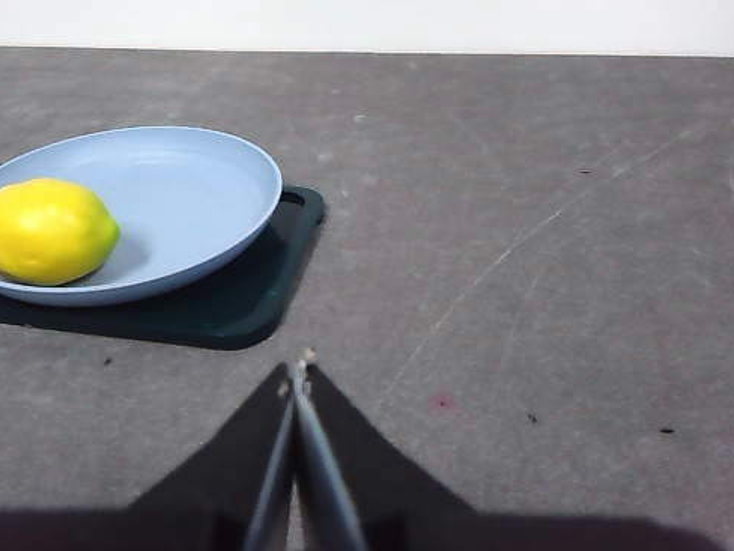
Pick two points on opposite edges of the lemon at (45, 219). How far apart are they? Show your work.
Physical size ≈ 5.6 cm
Opposite edges: (45, 178), (45, 285)
Size in the image = 285 − 178 = 107 px
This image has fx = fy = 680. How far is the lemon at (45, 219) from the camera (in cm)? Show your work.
Depth = focal length × physical size ÷ size in the image = 680 × 5.6 ÷ 107 = 35.6 cm
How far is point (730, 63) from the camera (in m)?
0.661
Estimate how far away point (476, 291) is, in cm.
36.5
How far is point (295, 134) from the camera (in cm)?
55.8
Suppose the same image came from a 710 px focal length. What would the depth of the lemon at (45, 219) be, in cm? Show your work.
Depth = focal length × physical size ÷ size in the image = 710 × 5.6 ÷ 107 = 37.2 cm
